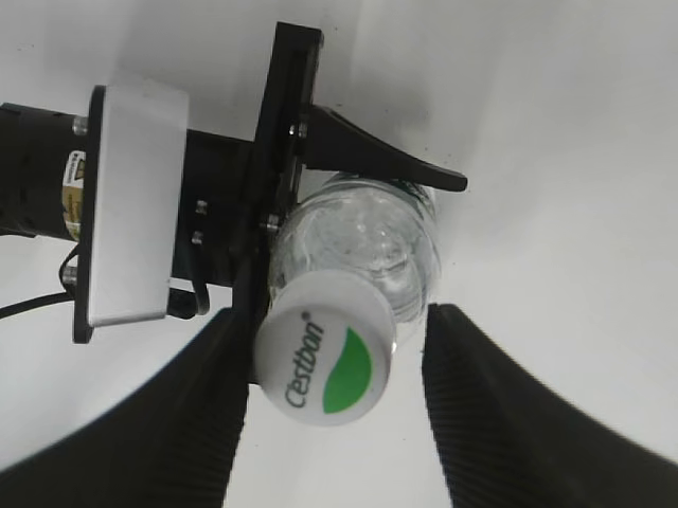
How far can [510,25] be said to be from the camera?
0.242 metres

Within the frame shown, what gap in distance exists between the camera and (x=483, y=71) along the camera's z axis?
0.250 metres

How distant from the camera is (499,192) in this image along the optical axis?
264mm

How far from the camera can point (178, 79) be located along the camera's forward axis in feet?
0.944

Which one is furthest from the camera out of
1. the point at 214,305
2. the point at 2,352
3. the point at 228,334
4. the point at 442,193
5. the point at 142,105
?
the point at 2,352

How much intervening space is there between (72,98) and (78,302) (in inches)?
8.19

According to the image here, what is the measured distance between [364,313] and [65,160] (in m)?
0.150

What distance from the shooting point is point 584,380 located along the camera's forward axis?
0.922ft

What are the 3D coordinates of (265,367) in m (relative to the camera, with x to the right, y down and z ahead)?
(-0.016, 0.027, 0.106)

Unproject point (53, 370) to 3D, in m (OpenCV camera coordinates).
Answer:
(-0.195, 0.092, 0.355)

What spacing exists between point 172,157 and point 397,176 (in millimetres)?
95

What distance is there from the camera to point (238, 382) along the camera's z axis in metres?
0.110

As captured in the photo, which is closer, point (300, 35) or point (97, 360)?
point (300, 35)

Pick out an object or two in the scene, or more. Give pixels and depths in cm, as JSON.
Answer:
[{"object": "cap", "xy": [323, 361], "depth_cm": 10.2}]

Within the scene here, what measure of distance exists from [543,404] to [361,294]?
0.041 m

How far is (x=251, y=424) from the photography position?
33.6cm

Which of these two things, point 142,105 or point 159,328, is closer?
point 142,105

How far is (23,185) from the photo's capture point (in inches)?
7.82
